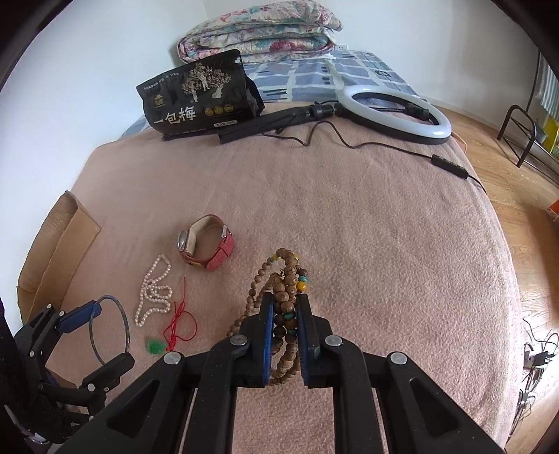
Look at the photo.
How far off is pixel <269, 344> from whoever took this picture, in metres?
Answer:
0.079m, roughly.
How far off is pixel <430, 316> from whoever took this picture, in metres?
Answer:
0.159m, roughly.
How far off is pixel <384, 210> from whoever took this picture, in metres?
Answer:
0.225m, roughly.
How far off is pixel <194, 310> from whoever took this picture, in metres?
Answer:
0.193m, roughly.
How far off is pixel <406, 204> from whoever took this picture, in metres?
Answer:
0.226m, roughly.
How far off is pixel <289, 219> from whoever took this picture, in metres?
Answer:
0.234m, roughly.
